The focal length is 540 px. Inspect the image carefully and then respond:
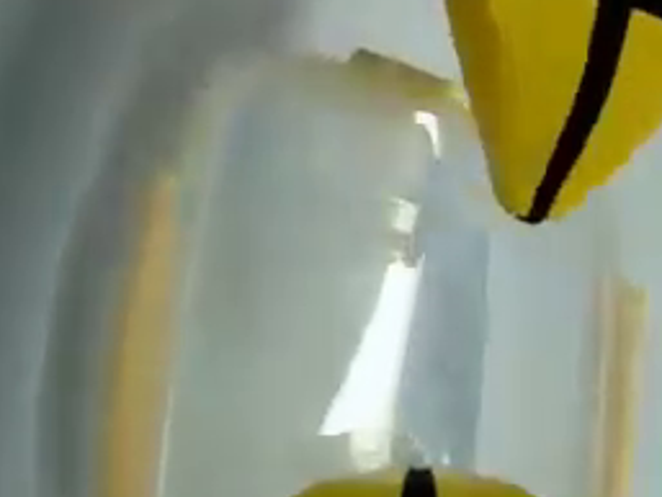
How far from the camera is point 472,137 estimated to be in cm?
24.5

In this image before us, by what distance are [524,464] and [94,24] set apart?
0.27m

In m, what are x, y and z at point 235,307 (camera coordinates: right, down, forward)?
(-0.036, 0.022, 0.200)

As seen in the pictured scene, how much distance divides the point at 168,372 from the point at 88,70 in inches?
4.89

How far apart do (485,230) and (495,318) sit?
0.131ft

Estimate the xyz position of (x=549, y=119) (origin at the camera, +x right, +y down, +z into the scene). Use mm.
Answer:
(39, -23, 89)

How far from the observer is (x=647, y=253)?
0.27m

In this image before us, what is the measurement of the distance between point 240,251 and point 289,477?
0.09m

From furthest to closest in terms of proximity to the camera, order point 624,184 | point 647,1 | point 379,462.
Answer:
point 624,184, point 379,462, point 647,1

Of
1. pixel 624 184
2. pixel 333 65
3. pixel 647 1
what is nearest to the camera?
pixel 647 1

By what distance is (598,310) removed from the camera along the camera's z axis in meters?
0.25

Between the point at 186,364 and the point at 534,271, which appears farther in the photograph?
the point at 534,271

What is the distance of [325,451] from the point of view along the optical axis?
0.20 m

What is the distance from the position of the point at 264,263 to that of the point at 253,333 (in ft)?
0.09

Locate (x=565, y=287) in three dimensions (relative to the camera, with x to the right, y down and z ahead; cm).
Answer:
(11.2, 1.9, 24.3)

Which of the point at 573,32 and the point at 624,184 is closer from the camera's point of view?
the point at 573,32

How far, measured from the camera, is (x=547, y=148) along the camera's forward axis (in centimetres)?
9.2

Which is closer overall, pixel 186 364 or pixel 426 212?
pixel 186 364

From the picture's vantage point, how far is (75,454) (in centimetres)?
17.2

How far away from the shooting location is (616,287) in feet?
0.83

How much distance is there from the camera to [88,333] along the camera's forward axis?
0.599 ft

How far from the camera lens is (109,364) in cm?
18.3

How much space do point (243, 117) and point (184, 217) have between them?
0.158ft
